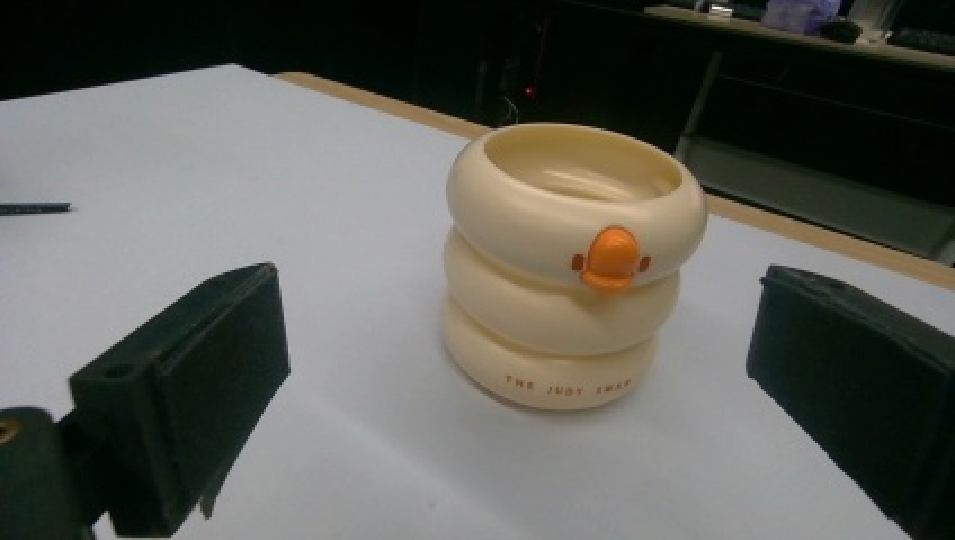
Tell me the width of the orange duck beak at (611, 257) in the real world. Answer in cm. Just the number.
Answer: 2.1
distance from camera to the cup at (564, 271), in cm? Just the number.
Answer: 16.3
